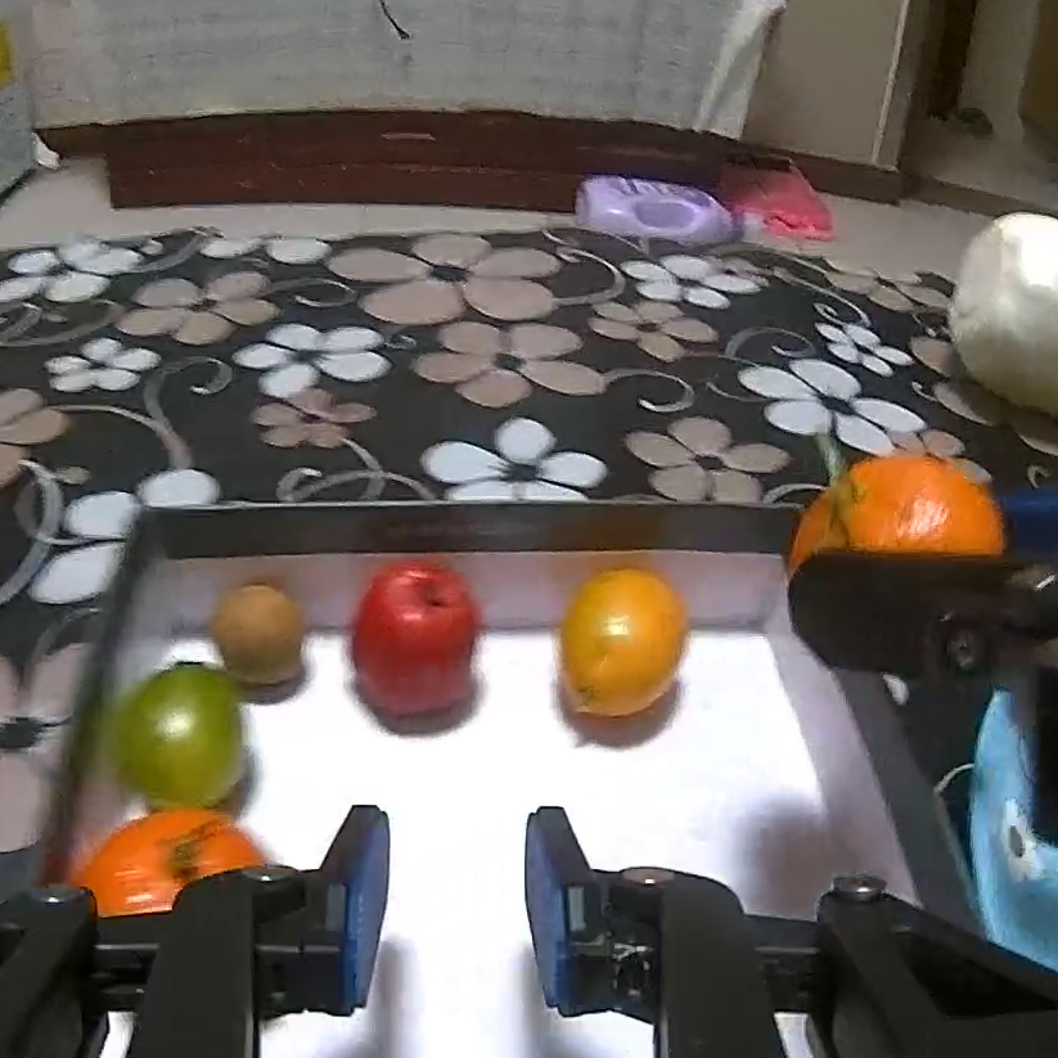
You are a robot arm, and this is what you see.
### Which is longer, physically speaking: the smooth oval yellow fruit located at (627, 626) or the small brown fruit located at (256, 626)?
smooth oval yellow fruit

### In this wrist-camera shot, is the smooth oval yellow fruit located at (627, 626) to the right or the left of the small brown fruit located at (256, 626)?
right

